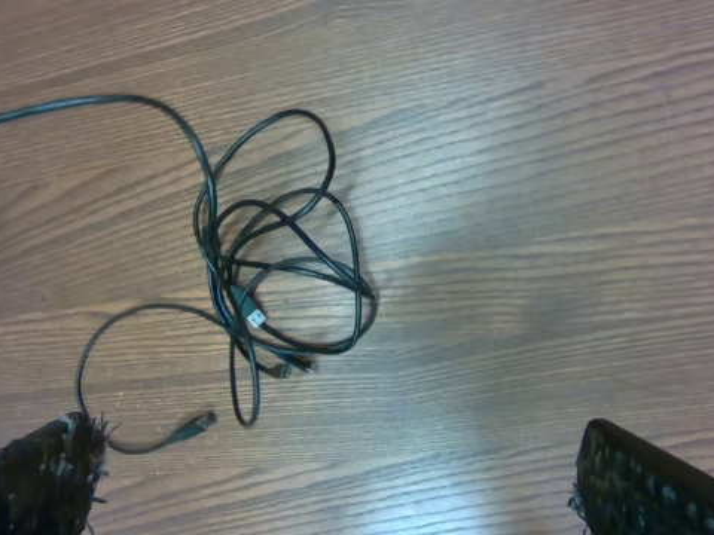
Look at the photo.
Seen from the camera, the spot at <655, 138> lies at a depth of 363mm.
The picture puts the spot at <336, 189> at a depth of 399mm.
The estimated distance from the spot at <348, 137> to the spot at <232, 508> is 343mm.
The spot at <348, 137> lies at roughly 395mm from the camera.
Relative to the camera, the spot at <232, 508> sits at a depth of 431mm.
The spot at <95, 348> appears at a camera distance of 440mm.
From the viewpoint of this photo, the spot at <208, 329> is 423mm away.
